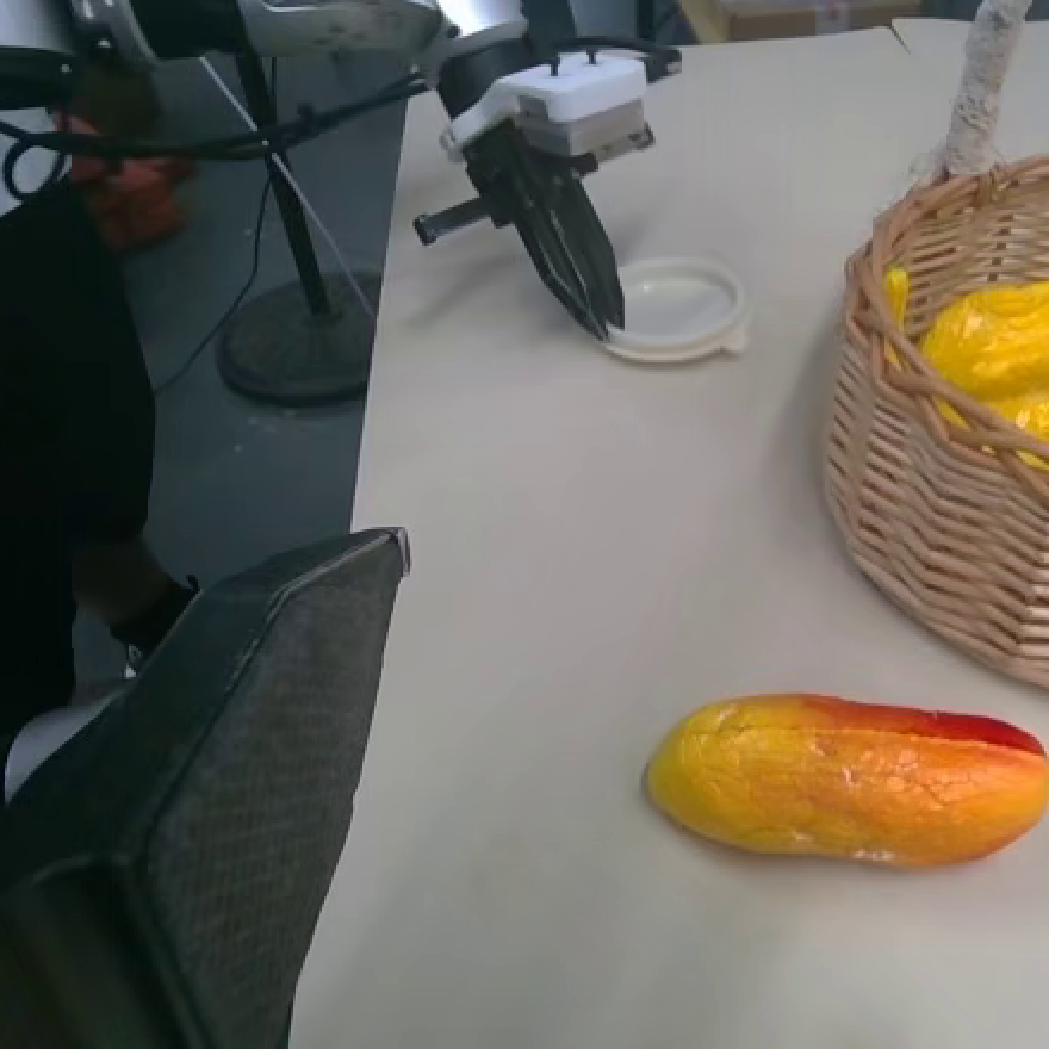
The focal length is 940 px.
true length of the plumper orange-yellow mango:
11 centimeters
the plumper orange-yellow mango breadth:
4 centimeters
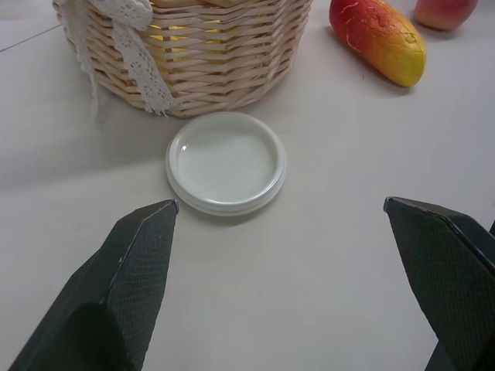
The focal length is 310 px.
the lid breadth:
8 centimeters
